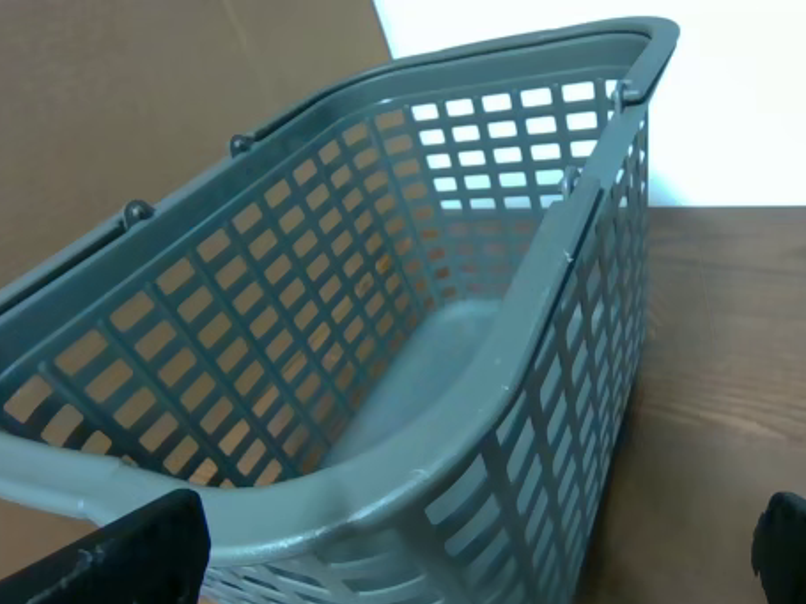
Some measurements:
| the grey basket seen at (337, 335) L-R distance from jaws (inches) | 5 left |
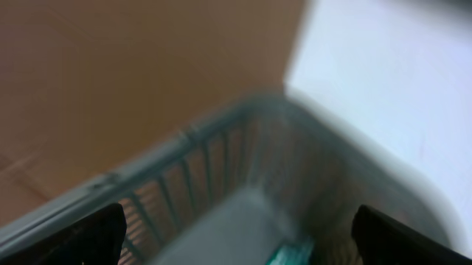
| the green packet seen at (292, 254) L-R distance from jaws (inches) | 4 right |
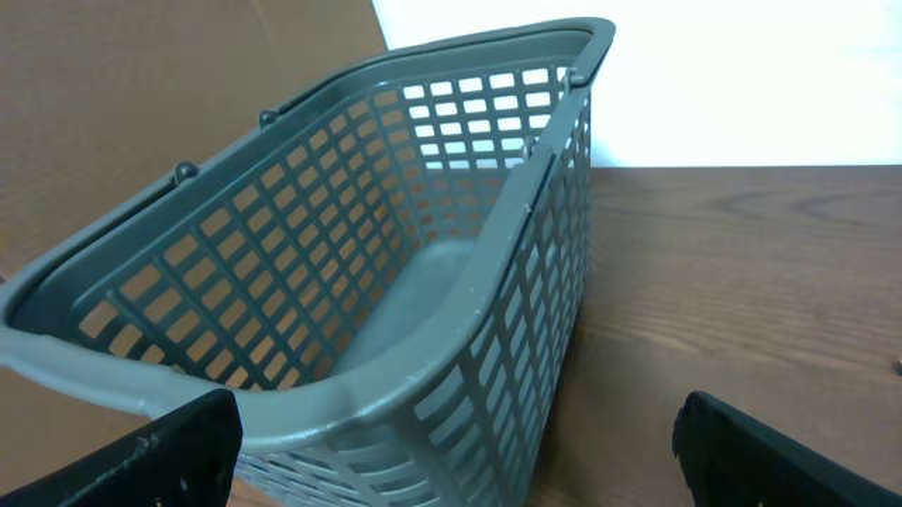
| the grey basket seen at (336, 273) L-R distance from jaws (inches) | 5 left |
